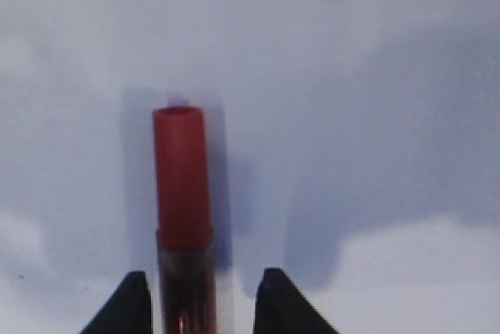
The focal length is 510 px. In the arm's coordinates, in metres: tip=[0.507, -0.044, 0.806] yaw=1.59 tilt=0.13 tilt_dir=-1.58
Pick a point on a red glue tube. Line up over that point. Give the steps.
Red glue tube: at (183, 260)
Going straight down, the gripper lands at: (199, 285)
Offset right in the picture ≈ -0.004 m
Offset up in the picture ≈ 0.006 m
Picture right, in the arm's axes = (cos(yaw), sin(yaw)) = (cos(1.59), sin(1.59)) = (-0.019, 1.000)
Picture up, in the arm's axes = (-sin(yaw), cos(yaw)) = (-1.000, -0.019)
Move = offset right × picture right + offset up × picture up = -0.004 × (-0.019, 1.000) + 0.006 × (-1.000, -0.019) = (-0.006, -0.004) m
Goal = tip + move = (0.507, -0.044) + (-0.006, -0.004) = (0.501, -0.048) m
Length of the move = √((-0.006)² + (-0.004)²) = 0.007 m
Already lined up (within 0.02 m)? 0.007 < 0.02, so yes
